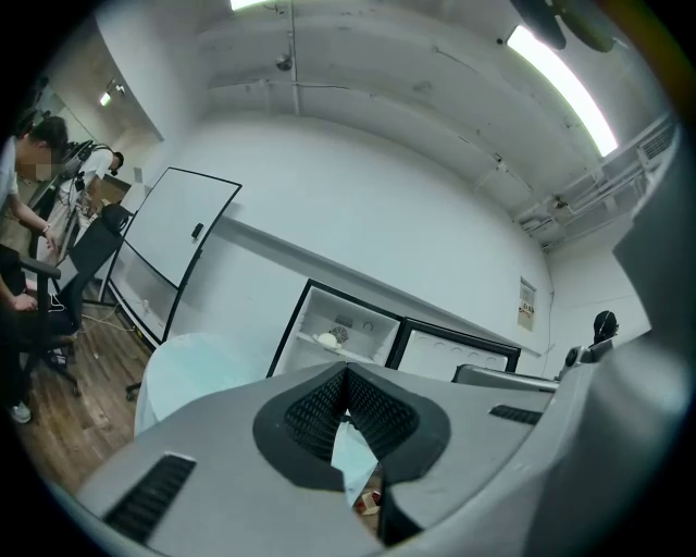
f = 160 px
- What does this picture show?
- A fisheye view past a grey gripper shows a white-walled room with a whiteboard, an open white compartment with black edges, and people near an office chair on the left.
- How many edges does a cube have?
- Twelve edges
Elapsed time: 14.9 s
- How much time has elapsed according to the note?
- The elapsed time is 14.9 seconds.
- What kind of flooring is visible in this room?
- Brown wood-look flooring
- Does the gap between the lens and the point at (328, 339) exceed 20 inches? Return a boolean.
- true
